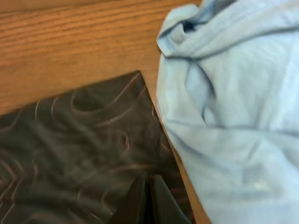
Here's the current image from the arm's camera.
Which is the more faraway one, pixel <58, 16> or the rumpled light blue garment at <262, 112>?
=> Pixel <58, 16>
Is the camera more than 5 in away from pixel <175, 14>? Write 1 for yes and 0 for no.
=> 1
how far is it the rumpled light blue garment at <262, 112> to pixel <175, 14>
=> Approximately 13.4 cm
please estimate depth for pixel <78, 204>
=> Approximately 20.9 cm
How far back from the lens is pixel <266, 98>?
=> Approximately 17.2 cm
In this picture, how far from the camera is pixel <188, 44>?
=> Approximately 19.7 cm
